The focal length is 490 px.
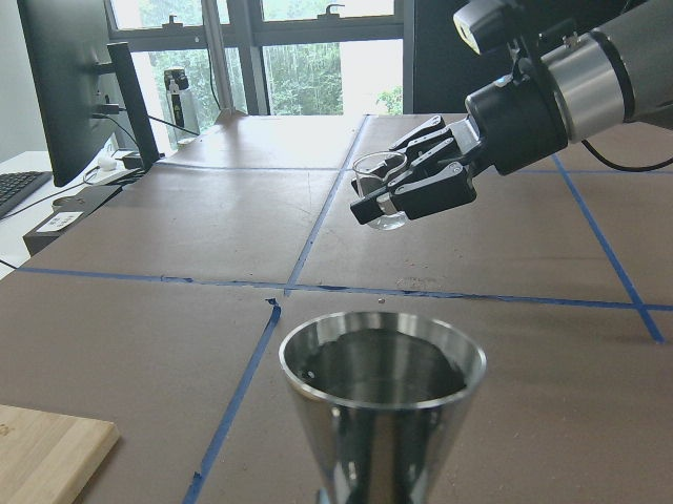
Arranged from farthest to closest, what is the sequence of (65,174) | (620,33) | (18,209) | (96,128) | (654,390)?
(18,209) → (96,128) → (65,174) → (654,390) → (620,33)

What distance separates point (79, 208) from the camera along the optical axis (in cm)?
94.5

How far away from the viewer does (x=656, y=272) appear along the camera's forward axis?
588mm

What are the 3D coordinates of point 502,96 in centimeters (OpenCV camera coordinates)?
(11.9, -11.4, 35.2)

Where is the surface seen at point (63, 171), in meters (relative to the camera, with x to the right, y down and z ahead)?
(-0.474, -0.144, 0.846)

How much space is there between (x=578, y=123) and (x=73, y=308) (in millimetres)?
576

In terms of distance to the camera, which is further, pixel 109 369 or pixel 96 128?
pixel 96 128

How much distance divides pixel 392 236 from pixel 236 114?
2.664ft

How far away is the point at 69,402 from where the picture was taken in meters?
0.462

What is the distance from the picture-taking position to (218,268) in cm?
65.9

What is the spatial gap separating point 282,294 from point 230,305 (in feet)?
0.205

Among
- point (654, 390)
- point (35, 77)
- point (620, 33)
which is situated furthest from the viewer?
point (35, 77)

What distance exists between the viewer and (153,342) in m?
0.532

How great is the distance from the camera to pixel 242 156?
1052 millimetres

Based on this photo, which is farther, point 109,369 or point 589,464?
point 109,369

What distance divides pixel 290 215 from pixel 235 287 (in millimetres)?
205

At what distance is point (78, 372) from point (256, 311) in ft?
0.631

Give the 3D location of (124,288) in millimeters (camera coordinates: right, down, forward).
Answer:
(-274, 43, 631)

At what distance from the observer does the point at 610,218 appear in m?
0.710

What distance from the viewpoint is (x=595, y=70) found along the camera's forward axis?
1.059 ft

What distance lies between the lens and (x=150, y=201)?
869mm

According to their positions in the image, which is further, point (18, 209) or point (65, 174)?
point (18, 209)

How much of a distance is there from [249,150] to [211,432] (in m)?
0.771
